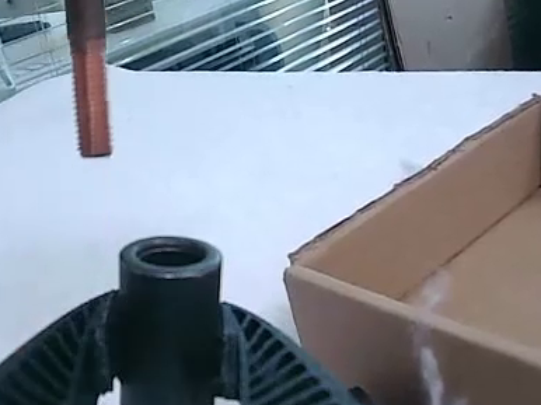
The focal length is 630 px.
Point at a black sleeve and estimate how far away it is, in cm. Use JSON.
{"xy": [168, 283], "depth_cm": 10.7}
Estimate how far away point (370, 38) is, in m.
1.14
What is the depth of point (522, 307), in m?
0.21
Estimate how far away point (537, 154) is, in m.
0.27
